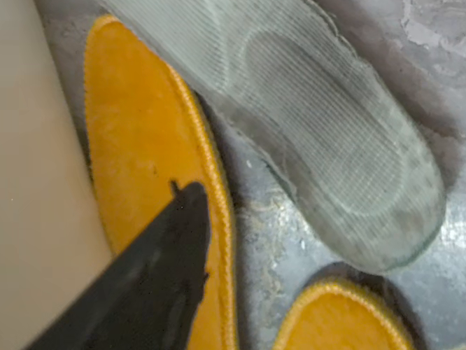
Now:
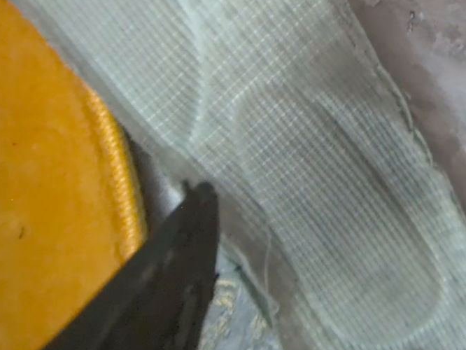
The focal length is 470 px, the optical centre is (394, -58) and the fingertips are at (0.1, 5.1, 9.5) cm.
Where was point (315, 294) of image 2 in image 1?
[322, 180]
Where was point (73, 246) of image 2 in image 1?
[180, 172]
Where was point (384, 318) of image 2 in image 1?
[369, 188]
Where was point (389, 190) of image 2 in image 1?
[345, 89]
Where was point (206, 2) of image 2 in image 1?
out of view
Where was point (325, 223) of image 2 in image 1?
[312, 122]
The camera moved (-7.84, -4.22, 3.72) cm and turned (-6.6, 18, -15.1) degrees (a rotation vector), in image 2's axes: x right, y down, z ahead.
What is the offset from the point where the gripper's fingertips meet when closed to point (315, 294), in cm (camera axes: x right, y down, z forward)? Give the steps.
Match in image 1: (322, 180)
Lens distortion: small
Corrected for the turn = (322, 180) rotated by (6.6, -18, 15.1) degrees = (107, 92)
Shift in x = 107 - 315 = -208 px
Pixels from centre = 107 - 394 = -287 px
Depth = (focal length * move right - pixels from centre * move ahead) / shift = (470 * (-7.84) - (-287) * 3.72) / (-208) = (-3684.8 - (-1067.64)) / (-208) = -2617.16 / (-208) = 12.6 cm
Right of the camera: about -2.1 cm
Down from the camera: about 8.9 cm
From the fingertips = (right, down, depth) - fingertips = (-2.1, 8.9, 12.6) - (0.1, 5.1, 9.5) = (-2.2, 3.8, 3.1) cm
Between the fingers? no
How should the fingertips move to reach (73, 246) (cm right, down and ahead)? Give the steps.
Match in image 1: (180, 172)
Lens distortion: small
Corrected for the turn = (180, 172) rotated by (6.6, -18, 15.1) degrees = (-80, 60)
Shift in y = 60 - 246 = -186 px
Pixels from centre = 60 - (-58) = 118 px
Depth = (focal length * move down - pixels from centre * move ahead) / shift = (470 * (-4.22) - 118 * 3.72) / (-186) = (-1983.4 - 438.96) / (-186) = -2422.36 / (-186) = 13.0 cm
Right of the camera: about -8.9 cm
Down from the camera: about 7.9 cm
From the fingertips = (right, down, depth) - fingertips = (-8.9, 7.9, 13.0) - (0.1, 5.1, 9.5) = (-9.0, 2.8, 3.5) cm
Between the fingers? no
